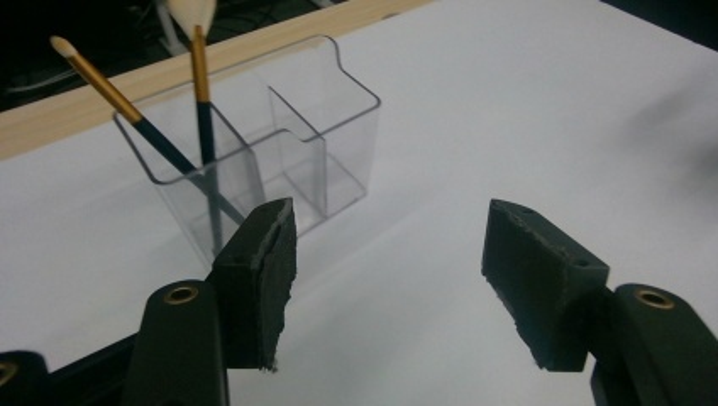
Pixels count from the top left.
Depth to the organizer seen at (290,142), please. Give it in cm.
18.3cm.

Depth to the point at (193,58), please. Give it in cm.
17.5cm.

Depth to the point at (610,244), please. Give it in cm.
27.1cm.

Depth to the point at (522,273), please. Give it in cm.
8.3cm.

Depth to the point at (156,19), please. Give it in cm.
151.2cm.

